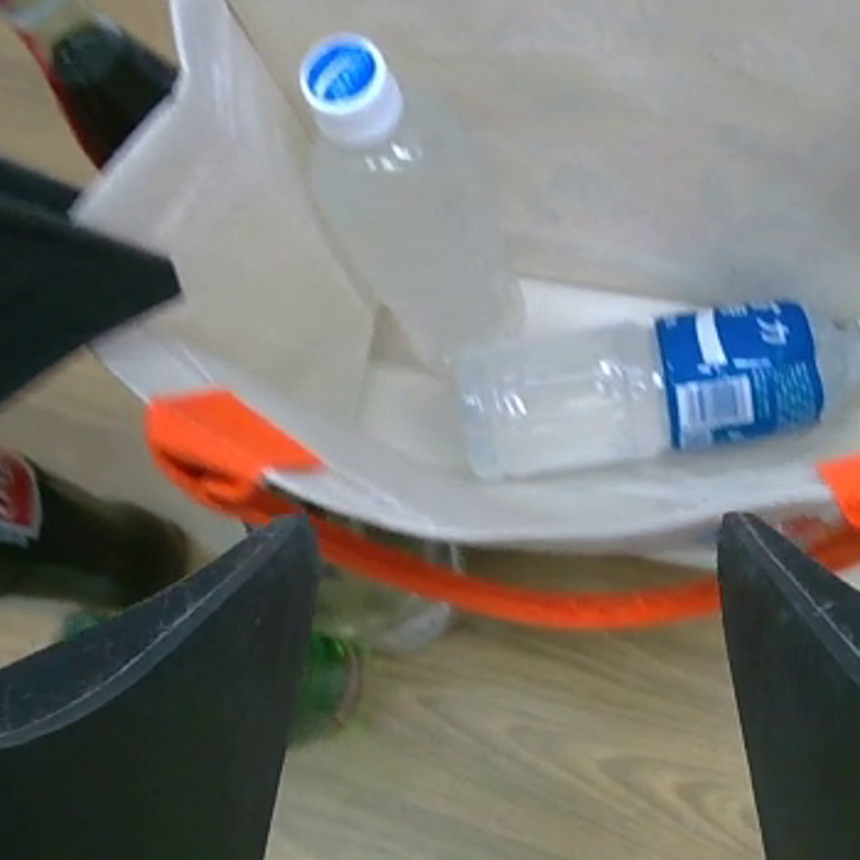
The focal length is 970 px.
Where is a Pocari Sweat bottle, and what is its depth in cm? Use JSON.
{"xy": [728, 374], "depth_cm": 42.6}
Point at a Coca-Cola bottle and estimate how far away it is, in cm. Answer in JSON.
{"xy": [106, 74], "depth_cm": 35.4}
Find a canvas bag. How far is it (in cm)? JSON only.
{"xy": [738, 74], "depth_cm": 35.1}
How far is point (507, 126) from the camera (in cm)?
40.2
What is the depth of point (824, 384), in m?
0.431
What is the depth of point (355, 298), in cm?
43.1
